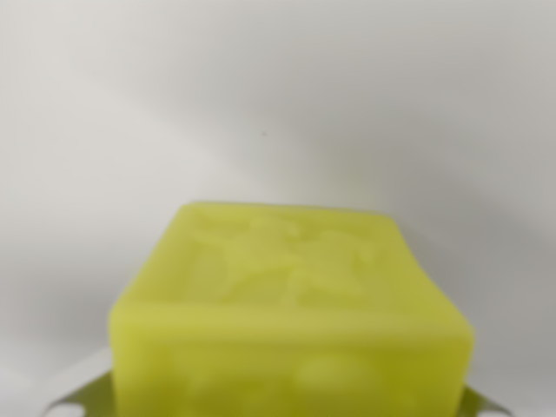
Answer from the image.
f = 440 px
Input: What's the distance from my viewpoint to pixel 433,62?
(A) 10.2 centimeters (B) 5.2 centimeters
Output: (A)
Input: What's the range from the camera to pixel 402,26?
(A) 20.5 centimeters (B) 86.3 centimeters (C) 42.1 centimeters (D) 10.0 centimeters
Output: (D)
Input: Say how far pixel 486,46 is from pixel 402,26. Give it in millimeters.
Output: 20 millimeters
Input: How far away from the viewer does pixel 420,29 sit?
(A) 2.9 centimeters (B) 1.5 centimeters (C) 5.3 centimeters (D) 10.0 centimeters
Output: (D)
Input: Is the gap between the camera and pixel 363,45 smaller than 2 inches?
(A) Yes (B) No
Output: (B)
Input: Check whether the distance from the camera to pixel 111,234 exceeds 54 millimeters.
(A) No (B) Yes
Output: (B)
